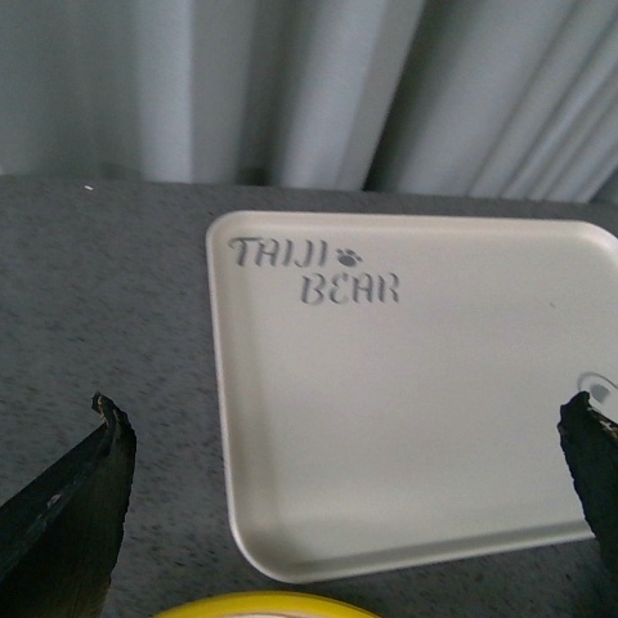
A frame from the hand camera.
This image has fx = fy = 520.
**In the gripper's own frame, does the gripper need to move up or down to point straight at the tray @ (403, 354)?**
Move the gripper down.

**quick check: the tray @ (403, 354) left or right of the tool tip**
Going by the photo, right.

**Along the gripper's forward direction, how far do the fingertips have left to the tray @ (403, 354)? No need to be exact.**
24 centimetres ahead.

